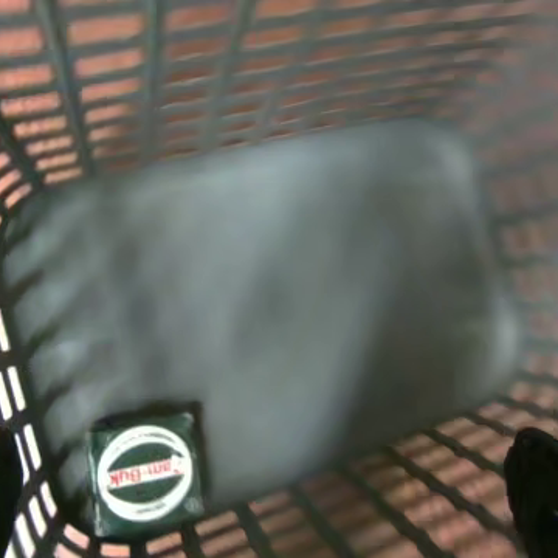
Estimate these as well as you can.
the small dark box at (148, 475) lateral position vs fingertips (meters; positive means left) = 0.067
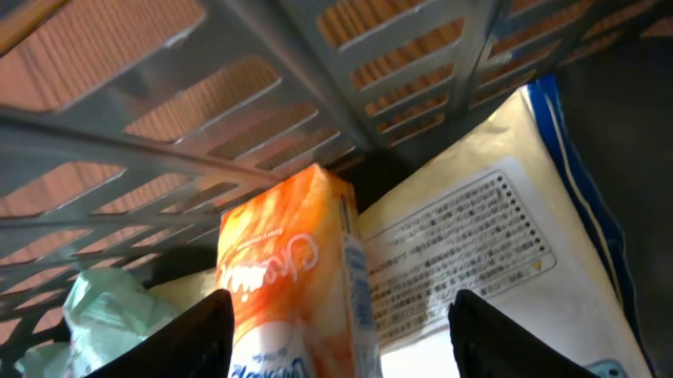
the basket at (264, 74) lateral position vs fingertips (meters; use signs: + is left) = 0.011
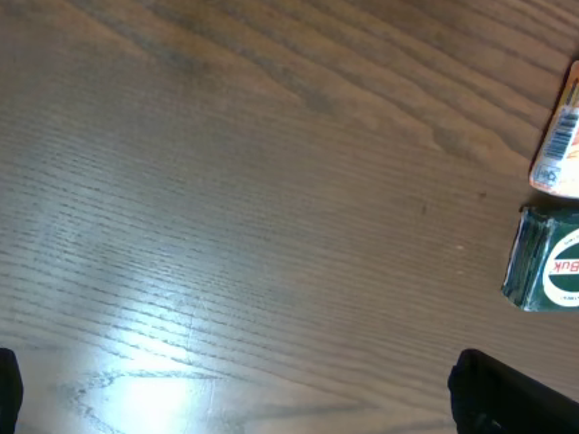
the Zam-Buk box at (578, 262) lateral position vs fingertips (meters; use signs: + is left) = -0.211
